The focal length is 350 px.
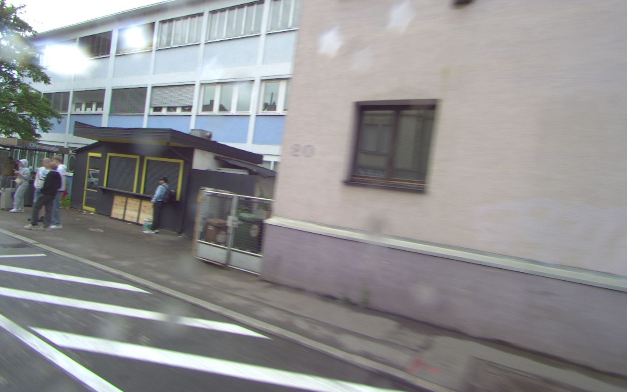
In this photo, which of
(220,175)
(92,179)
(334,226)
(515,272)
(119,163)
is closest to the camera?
(515,272)

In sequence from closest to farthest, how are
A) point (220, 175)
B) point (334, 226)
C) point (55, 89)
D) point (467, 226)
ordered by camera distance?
point (467, 226) → point (334, 226) → point (220, 175) → point (55, 89)

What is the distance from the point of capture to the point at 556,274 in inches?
172

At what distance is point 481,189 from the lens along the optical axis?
493 centimetres

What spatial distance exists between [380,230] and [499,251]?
1.68 m

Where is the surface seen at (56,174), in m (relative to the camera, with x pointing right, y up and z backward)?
(-6.52, 0.51, -8.82)

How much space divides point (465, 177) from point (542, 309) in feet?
6.19

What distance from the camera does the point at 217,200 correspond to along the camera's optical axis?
8.49m

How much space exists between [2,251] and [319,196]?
6.17m

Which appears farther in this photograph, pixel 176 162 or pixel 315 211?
pixel 176 162

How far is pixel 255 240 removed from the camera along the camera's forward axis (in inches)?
337

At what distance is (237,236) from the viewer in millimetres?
8406

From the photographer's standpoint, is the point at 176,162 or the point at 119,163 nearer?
the point at 176,162

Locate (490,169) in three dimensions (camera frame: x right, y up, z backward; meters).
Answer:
(2.46, 0.35, -4.88)

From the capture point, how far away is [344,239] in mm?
5699

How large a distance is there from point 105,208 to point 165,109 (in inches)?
274

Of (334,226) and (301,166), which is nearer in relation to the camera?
(334,226)

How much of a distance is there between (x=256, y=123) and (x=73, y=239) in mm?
8278

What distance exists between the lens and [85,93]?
21.9 metres

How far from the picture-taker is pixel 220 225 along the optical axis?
7.50 metres

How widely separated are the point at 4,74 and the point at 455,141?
22934 mm

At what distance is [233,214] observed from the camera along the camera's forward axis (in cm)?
721

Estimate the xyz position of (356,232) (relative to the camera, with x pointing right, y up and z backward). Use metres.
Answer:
(0.70, -0.57, -5.73)
